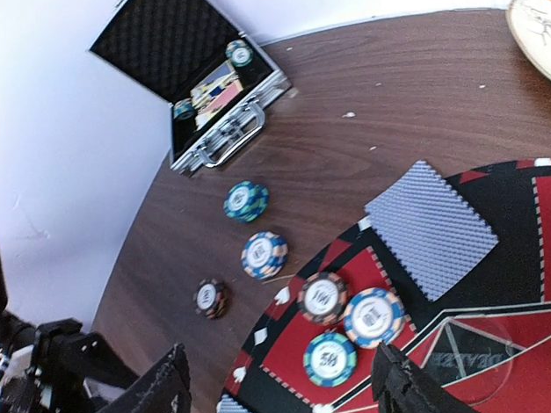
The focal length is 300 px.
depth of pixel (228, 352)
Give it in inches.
10in
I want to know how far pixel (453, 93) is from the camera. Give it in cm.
23cm
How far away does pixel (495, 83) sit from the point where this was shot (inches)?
8in
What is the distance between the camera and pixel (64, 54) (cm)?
39cm
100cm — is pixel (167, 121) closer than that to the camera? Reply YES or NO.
YES
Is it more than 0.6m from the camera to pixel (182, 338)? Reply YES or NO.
NO
